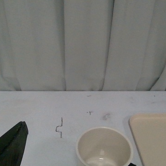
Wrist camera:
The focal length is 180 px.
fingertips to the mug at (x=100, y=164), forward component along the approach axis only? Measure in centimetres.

16.1

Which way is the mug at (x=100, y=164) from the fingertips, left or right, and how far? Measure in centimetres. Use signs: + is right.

+2.9

